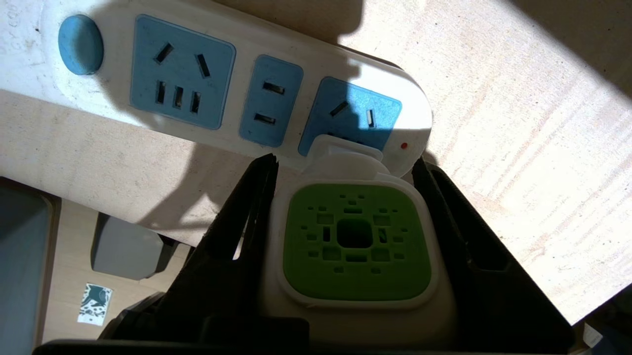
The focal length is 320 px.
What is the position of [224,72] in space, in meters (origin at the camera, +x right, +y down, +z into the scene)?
(-0.040, -0.045, 0.137)

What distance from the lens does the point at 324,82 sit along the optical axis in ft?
0.45

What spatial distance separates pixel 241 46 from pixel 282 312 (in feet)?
0.35

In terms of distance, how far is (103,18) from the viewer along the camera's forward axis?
0.13m

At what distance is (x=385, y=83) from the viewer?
137 millimetres

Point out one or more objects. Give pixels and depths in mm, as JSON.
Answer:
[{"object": "power strip", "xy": [237, 64], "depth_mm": 135}, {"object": "blue oval button", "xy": [80, 38], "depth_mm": 133}]

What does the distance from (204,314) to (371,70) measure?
11.1cm

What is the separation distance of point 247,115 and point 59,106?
0.335 ft

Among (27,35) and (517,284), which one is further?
(27,35)

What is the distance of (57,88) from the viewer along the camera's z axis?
14.7 centimetres

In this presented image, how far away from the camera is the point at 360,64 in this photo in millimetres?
135

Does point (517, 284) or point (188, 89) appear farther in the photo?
point (188, 89)

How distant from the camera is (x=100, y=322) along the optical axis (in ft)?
4.52

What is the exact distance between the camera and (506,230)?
0.584 feet

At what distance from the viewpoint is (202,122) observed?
14.6cm

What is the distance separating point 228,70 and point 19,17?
90 millimetres

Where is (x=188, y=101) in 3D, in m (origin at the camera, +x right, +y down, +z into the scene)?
(-0.058, -0.034, 0.143)
